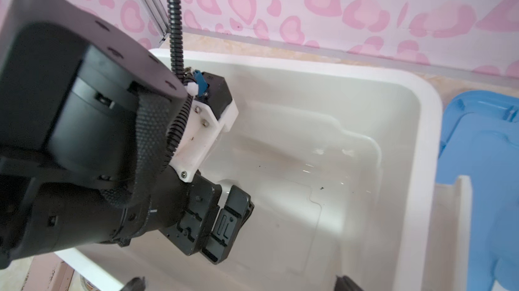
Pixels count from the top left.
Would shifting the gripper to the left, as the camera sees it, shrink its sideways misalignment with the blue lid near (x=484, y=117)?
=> No
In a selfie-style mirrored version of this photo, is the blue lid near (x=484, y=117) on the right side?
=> No
